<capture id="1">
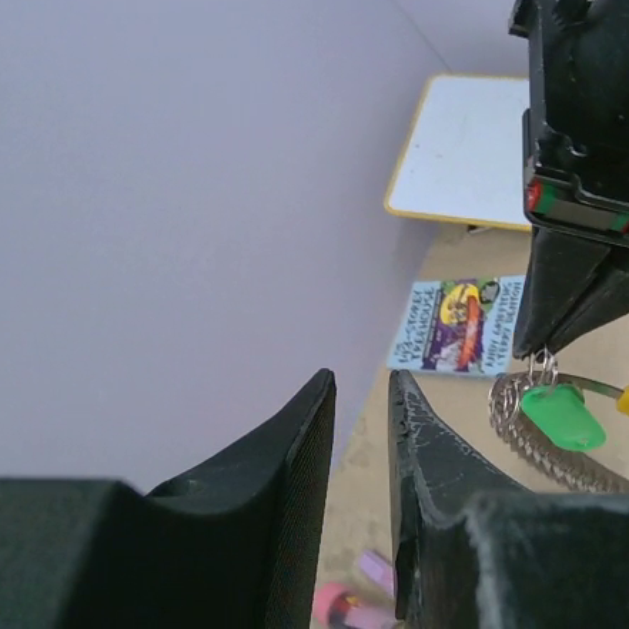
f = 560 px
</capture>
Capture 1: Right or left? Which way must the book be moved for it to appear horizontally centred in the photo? left
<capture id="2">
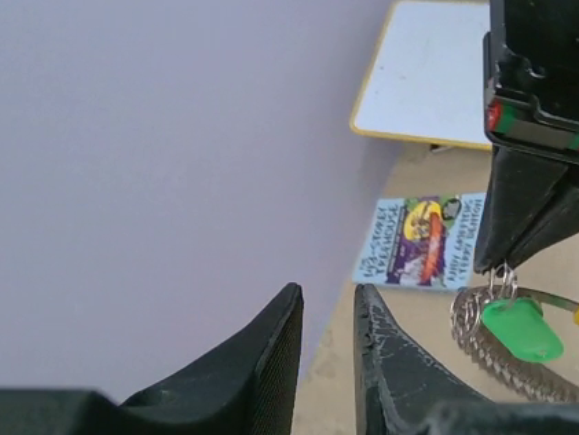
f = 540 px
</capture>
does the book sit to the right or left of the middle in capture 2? right
